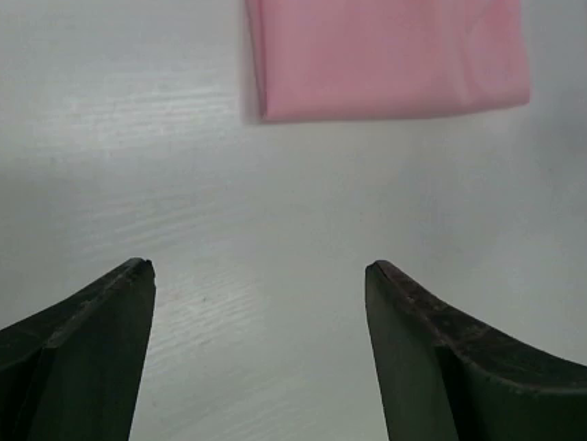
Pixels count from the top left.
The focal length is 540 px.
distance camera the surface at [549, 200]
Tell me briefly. 43.0 centimetres, roughly.
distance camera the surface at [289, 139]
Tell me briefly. 27.5 centimetres, roughly.
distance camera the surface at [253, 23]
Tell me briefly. 25.8 centimetres, roughly.
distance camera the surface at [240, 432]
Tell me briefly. 26.3 centimetres, roughly.
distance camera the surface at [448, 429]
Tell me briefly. 7.8 centimetres, roughly.
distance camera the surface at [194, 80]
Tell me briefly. 24.2 centimetres, roughly.
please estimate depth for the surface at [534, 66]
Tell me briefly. Its depth is about 41.3 centimetres.
